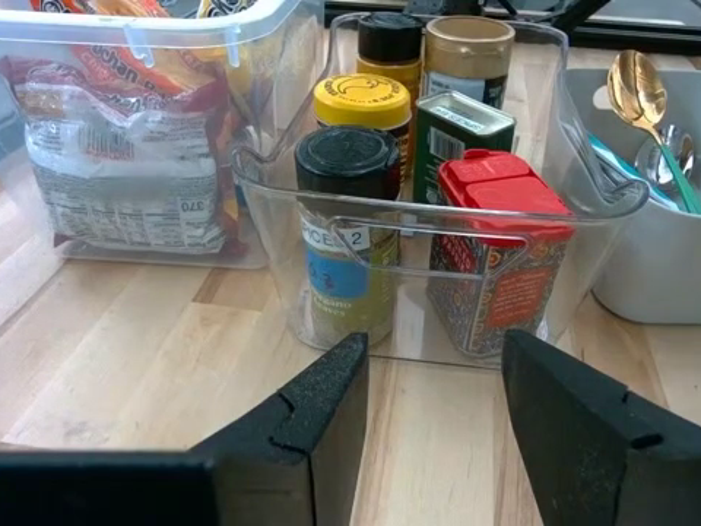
Q1. How much distance separates the camera from the spot at column 117, row 368?
A1. 25cm

Q2. What's the camera's distance to the spot at column 270, row 382?
A2. 24cm

Q3. please estimate depth for the spot at column 209, row 418
A3. 23cm

Q4. Check if the spot at column 409, row 439 is closer to camera than the spot at column 330, row 487. Yes or no?
A4. no

Q5. For this image, determine the depth of the spot at column 197, row 389.
A5. 24cm

Q6. The spot at column 406, row 282 is how far from the camera?
A6. 21cm

Q7. If you stretched a string from the spot at column 209, row 418 straight to the spot at column 197, row 389, how long would it be?
A7. 2cm

